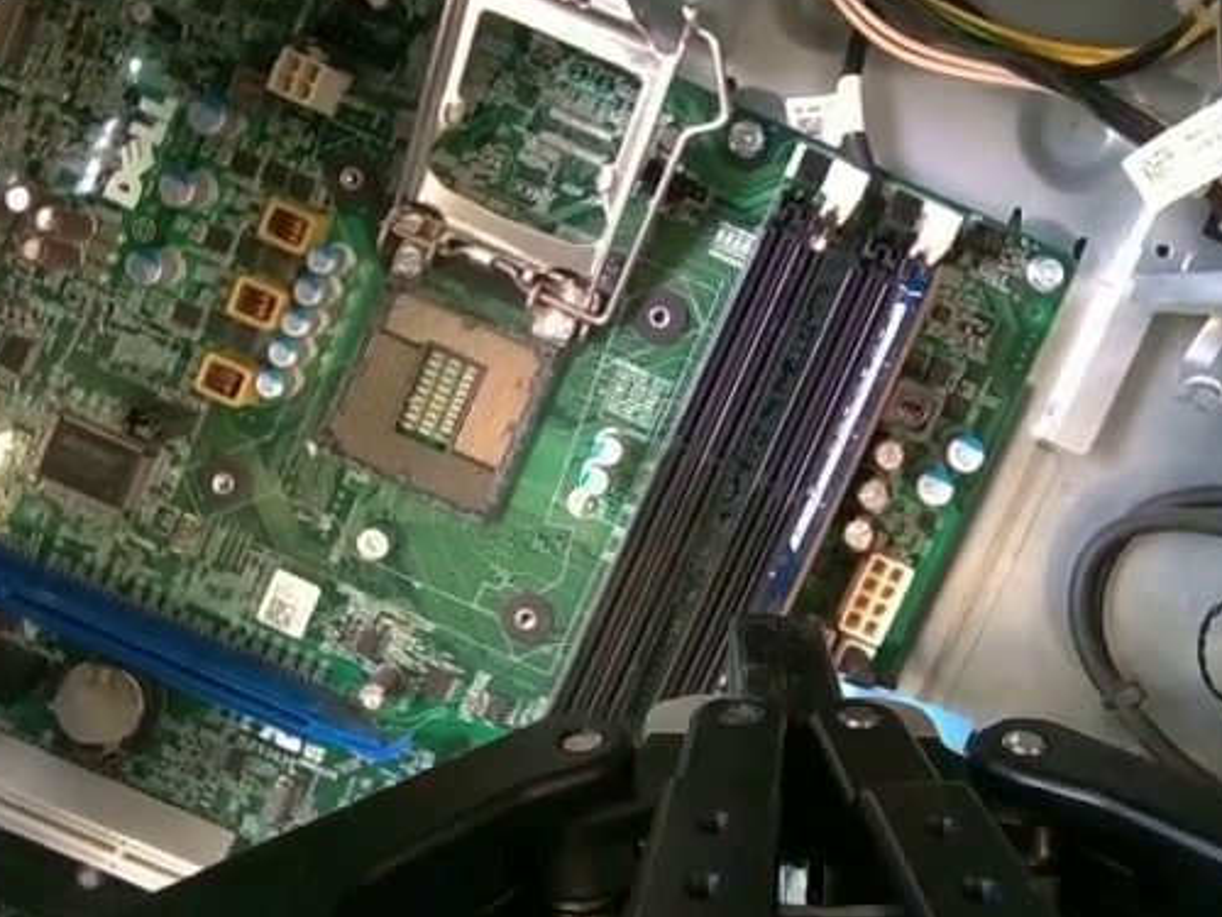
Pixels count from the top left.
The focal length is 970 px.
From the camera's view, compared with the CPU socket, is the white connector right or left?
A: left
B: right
B: right
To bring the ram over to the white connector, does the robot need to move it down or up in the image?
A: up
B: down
B: down
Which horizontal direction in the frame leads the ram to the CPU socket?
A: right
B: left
B: left
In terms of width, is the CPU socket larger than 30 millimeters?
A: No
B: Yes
B: Yes
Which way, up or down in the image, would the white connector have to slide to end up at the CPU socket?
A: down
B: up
B: up
